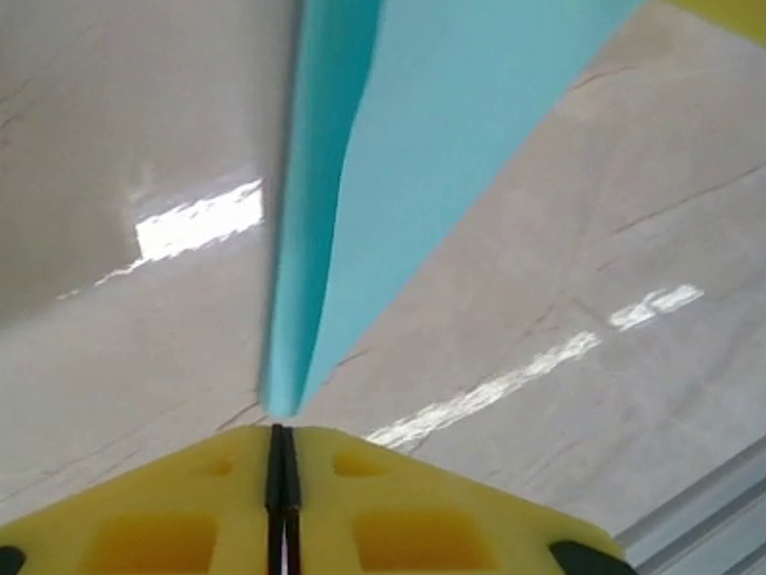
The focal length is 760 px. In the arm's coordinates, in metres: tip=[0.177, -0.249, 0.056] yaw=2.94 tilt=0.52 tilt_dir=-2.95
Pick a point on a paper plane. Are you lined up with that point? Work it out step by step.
Paper plane: at (481, 2)
Where the gripper would land: (168, 333)
Error right in the image ≈ 0.062 m
Error up in the image ≈ 0.053 m
Image right, in the arm's axes = (cos(yaw), sin(yaw)) = (cos(2.94), sin(2.94)) = (-0.980, 0.200)
Image up, in the arm's axes = (-sin(yaw), cos(yaw)) = (-0.200, -0.980)
Move = error right × image right + error up × image up = 0.062 × (-0.980, 0.200) + 0.053 × (-0.200, -0.980) = (-0.071, -0.040) m
Goal = tip + move = (0.177, -0.249) + (-0.071, -0.040) = (0.106, -0.289) m
Length of the move = √((-0.071)² + (-0.040)²) = 0.081 m
Lined up (within 0.02 m)? 0.081 ≥ 0.02, so no
